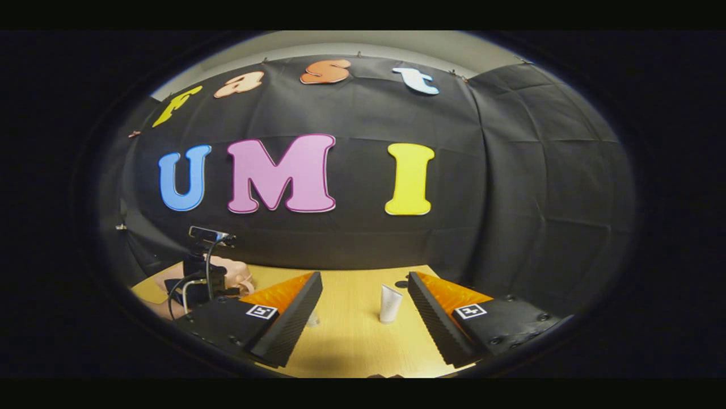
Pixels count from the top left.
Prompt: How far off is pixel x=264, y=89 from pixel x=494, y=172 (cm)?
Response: 101.4 centimetres.

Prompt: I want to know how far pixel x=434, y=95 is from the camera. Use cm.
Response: 56.8 centimetres.

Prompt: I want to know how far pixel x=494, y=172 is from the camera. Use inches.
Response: 23.6 inches.

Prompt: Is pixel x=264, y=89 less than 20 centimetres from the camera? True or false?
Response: False.

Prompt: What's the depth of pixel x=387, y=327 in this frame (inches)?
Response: 13.6 inches.

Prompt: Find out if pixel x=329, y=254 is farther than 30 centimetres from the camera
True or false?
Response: True.

